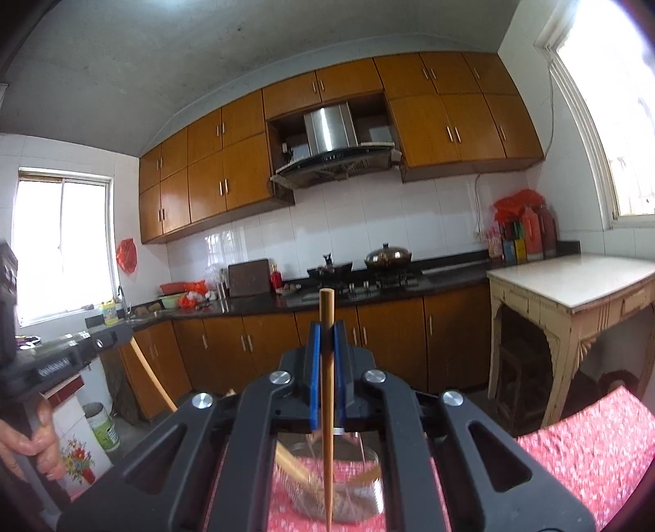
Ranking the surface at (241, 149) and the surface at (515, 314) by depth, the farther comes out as the surface at (241, 149).
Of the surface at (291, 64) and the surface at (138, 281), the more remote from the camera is the surface at (138, 281).
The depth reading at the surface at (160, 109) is 1.62 m.
